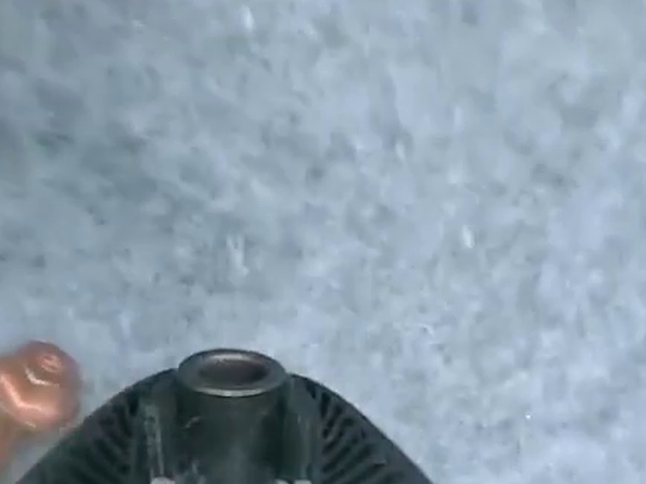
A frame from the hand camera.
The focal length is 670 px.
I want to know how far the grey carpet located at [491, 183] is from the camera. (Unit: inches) Roughly 5.5 in
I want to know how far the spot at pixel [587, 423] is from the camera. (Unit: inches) Roughly 5.8 in
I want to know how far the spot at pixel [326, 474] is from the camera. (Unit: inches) Roughly 3.9 in
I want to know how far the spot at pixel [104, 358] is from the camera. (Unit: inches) Roughly 5.6 in
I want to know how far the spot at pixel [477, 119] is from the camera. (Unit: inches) Roughly 5.4 in
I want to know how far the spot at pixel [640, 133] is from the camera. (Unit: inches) Roughly 5.4 in
